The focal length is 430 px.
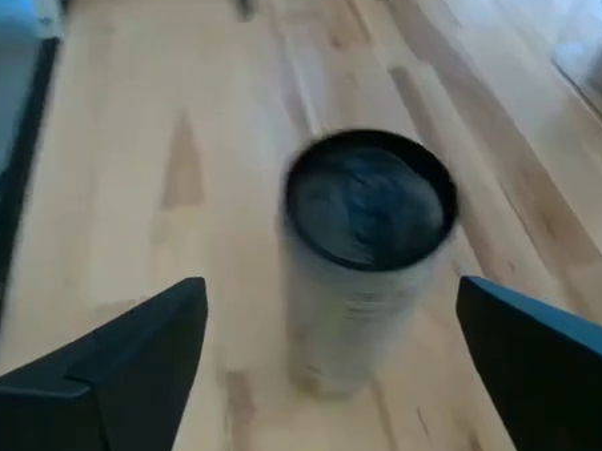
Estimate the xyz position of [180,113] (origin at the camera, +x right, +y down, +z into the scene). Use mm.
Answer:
(-106, -98, 378)

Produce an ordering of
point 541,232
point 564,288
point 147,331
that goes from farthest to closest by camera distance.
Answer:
point 541,232 → point 564,288 → point 147,331

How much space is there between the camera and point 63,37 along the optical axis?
0.44 metres

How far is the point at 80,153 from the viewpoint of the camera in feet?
1.15

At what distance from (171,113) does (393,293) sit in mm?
301

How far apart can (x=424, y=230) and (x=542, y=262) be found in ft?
0.68

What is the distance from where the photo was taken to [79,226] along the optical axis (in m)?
0.31

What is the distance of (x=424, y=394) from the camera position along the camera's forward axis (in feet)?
0.82

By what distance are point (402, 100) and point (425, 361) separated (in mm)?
233

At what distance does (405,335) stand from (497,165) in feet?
0.55

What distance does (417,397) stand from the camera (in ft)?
0.81

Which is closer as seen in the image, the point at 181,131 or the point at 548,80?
the point at 181,131

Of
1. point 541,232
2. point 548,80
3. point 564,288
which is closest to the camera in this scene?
point 564,288

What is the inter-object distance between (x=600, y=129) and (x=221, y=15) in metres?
0.38

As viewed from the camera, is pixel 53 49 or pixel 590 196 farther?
pixel 53 49

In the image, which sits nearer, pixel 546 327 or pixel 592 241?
pixel 546 327

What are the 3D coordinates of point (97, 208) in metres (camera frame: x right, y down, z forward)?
(-0.151, -0.013, 0.320)

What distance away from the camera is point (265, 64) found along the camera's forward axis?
41.6cm

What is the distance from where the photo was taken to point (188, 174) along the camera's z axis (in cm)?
33.9

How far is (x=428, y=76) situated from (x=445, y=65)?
0.03 metres

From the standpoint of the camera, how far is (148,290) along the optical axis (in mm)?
283

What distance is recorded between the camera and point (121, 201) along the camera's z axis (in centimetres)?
32.3

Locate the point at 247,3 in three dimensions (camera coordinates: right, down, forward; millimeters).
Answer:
(-60, -246, 475)
